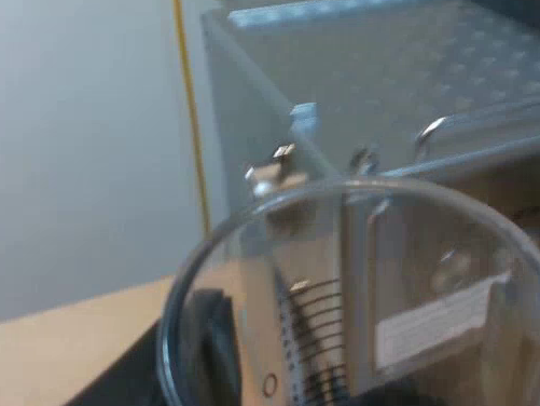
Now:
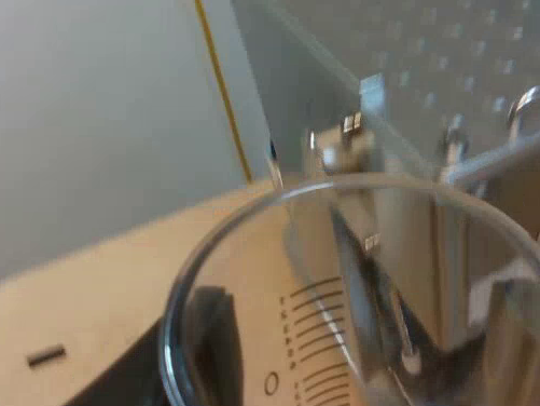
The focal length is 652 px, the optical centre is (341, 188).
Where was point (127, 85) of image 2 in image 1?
[113, 157]
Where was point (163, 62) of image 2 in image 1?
[151, 139]
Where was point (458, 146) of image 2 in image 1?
[368, 164]
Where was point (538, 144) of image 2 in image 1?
[442, 168]
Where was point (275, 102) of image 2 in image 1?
[233, 151]
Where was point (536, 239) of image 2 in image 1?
[442, 269]
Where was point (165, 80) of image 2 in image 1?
[151, 157]
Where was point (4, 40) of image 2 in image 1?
[1, 99]
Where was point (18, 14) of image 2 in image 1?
[19, 77]
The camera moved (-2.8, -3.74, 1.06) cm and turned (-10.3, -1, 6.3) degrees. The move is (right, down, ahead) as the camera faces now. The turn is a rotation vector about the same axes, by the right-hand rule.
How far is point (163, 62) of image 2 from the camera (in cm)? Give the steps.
In image 1: (151, 139)
Lens distortion: small
With the camera's turn undone = (151, 139) rotated by (10.3, 1, -6.3) degrees = (147, 40)
Shift in y = 40 - 62 = -22 px
Pixels from centre = 40 - 188 = -148 px
Depth = (focal length · move down - pixels from centre · move ahead) / shift = (652 · (-3.74) - (-148) · 1.06) / (-22) = (-2438.48 - (-156.88)) / (-22) = -2281.6 / (-22) = 103.7 cm
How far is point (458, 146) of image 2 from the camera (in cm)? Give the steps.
In image 1: (368, 164)
Lens distortion: small
With the camera's turn undone = (368, 164) rotated by (10.3, 1, -6.3) degrees = (371, 41)
Shift in y = 41 - 146 = -105 px
Pixels from centre = 41 - 188 = -147 px
Depth = (focal length · move down - pixels from centre · move ahead) / shift = (652 · (-3.74) - (-147) · 1.06) / (-105) = (-2438.48 - (-155.82)) / (-105) = -2282.66 / (-105) = 21.7 cm
